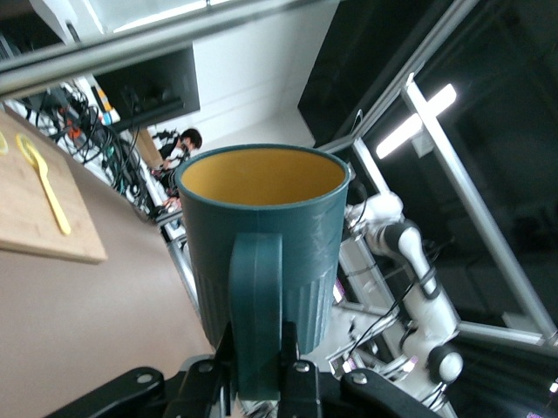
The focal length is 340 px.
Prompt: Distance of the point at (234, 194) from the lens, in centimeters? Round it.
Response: 19 cm

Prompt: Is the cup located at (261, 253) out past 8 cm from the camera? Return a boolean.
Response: True

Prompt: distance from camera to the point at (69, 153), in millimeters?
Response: 803 mm

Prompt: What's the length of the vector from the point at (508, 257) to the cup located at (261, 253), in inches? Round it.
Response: 59 in

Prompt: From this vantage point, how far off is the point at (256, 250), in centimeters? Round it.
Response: 12 cm

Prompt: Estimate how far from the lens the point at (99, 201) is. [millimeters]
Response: 881 mm

